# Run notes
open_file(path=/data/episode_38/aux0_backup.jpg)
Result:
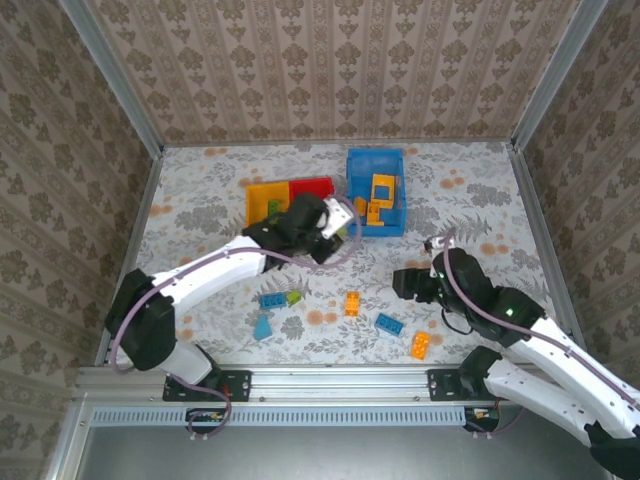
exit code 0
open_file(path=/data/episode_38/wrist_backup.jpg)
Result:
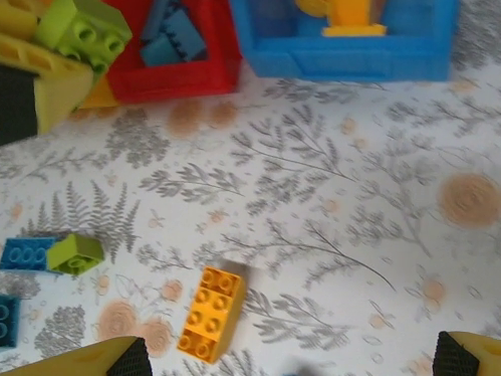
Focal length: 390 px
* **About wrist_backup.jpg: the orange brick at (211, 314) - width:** 3.5cm
